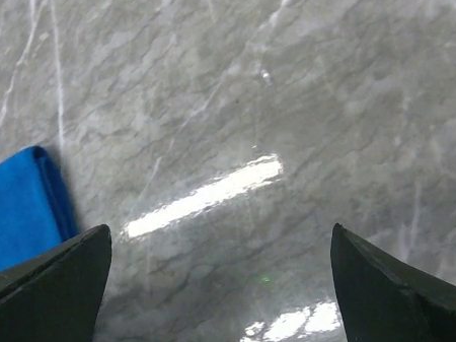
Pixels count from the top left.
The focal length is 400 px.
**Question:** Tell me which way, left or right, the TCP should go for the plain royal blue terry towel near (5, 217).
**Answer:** left

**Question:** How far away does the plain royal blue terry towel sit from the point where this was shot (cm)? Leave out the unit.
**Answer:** 29.3

